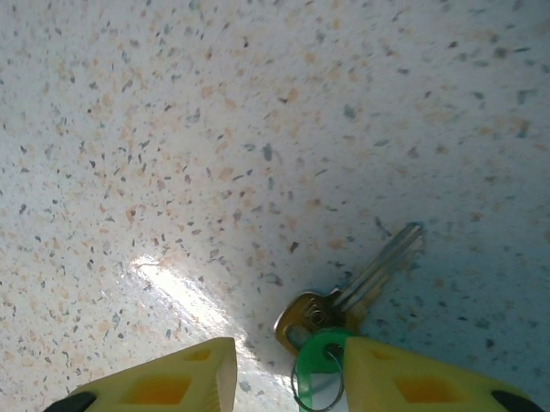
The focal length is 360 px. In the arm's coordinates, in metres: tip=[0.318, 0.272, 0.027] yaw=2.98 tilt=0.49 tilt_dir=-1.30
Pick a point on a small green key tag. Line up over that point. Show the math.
Small green key tag: pixel (317, 368)
Spot straight below the gripper: (299, 336)
Offset right in the image ≈ 0.005 m
Offset up in the image ≈ -0.009 m
Image right, in the arm's axes = (cos(yaw), sin(yaw)) = (cos(2.98), sin(2.98)) = (-0.987, 0.161)
Image up, in the arm's axes = (-sin(yaw), cos(yaw)) = (-0.161, -0.987)
Move = offset right · image right + offset up · image up = 0.005 · (-0.987, 0.161) + (-0.009) · (-0.161, -0.987) = (-0.003, 0.010) m
New position = tip + move = (0.318, 0.272) + (-0.003, 0.010) = (0.315, 0.282) m
Distance to move = √((-0.003)² + 0.010²) = 0.010 m
Already lined up (within 0.02 m)? 0.010 < 0.02, so yes
